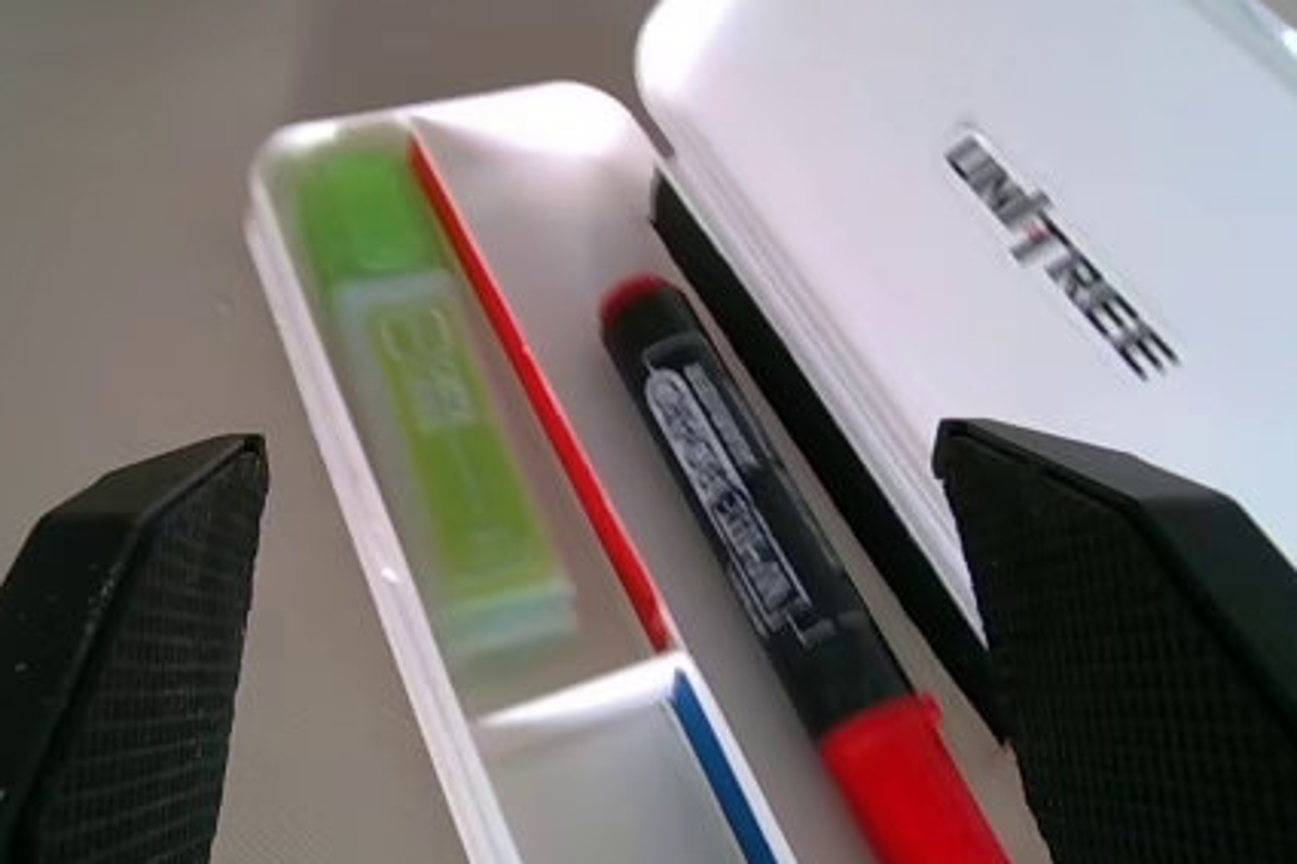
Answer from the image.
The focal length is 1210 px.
Sliding the red marker located at (877, 731) straight sideways out of the frame, which way is the shorter trip, left or right?
Right.

To push the red marker located at (877, 731) off the nearer of the photo's left and right edges, which side of it do I poke, right or left?
Left.

If the stubby lime-green marker located at (498, 593) and the bright red cap located at (944, 862) swapped places, on which side of the bright red cap located at (944, 862) would the stubby lime-green marker located at (498, 593) then be in the image, right or left?
Right.

With a barrier placed midway between the bright red cap located at (944, 862) and the stubby lime-green marker located at (498, 593), which side of it in the image, right or left, would the arm reach to grab the bright red cap located at (944, 862)?
Right.

